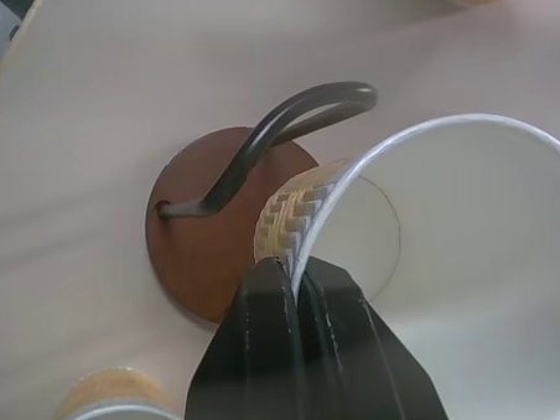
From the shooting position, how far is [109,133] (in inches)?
9.19

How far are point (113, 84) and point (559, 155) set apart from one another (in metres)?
0.202

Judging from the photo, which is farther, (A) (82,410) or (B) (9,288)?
(B) (9,288)

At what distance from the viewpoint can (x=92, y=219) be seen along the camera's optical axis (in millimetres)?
229

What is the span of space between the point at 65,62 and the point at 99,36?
0.021 meters

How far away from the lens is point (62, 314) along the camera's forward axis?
223 millimetres

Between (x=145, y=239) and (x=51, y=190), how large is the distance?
50 mm

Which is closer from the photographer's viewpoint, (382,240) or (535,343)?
(535,343)

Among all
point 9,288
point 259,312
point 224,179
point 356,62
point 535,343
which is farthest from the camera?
point 356,62

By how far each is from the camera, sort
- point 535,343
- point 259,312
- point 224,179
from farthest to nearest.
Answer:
point 224,179 → point 535,343 → point 259,312

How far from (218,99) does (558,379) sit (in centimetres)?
19.9

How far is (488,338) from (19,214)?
0.653 ft

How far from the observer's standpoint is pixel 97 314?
0.229m

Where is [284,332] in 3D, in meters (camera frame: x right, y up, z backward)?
(0.001, -0.017, -0.068)

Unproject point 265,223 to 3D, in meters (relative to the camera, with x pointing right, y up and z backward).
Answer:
(-0.004, -0.004, -0.137)

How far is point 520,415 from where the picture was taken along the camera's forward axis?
0.097 metres

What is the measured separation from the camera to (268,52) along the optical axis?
0.264 m

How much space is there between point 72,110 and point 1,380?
0.429 ft

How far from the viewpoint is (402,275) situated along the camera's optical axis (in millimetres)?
160

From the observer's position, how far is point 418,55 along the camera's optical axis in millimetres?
301

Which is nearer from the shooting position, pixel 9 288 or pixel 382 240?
pixel 382 240

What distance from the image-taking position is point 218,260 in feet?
0.805

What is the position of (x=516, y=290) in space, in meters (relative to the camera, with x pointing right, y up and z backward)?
(0.053, -0.018, -0.115)
